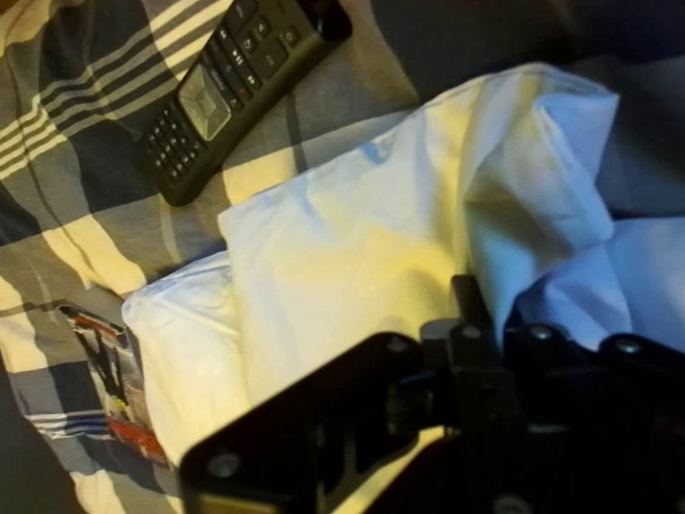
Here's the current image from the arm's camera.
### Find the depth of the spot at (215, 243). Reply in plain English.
The depth of the spot at (215, 243) is 38.3 cm.

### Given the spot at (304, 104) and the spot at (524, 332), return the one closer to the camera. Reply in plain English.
Of the two, the spot at (304, 104) and the spot at (524, 332), the one nearest the camera is the spot at (524, 332).

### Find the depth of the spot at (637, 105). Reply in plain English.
The spot at (637, 105) has a depth from the camera of 16.6 cm.

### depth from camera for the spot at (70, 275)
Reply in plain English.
The spot at (70, 275) has a depth from the camera of 53.2 cm.

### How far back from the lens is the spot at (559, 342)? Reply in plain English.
From where the picture was taken, the spot at (559, 342) is about 12.1 cm away.

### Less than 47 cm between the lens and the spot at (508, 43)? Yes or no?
Yes.

